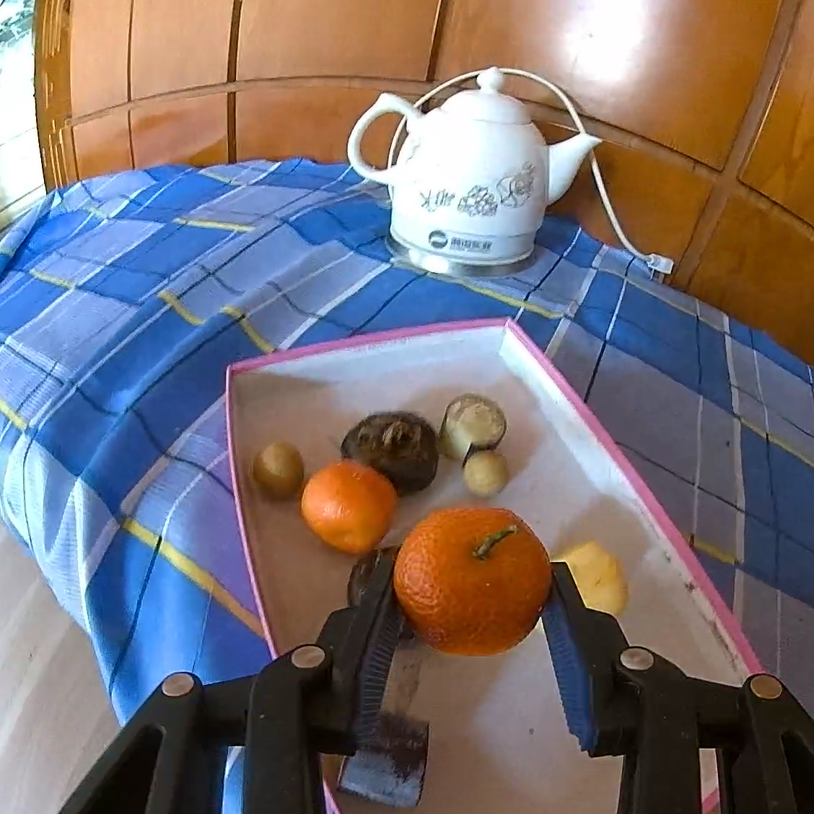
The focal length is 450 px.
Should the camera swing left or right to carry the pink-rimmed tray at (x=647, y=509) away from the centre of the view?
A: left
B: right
A
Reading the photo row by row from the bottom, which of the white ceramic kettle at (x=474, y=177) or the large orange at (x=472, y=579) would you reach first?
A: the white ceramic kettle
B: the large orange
B
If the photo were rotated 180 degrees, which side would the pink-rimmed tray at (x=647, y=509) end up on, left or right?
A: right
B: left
B
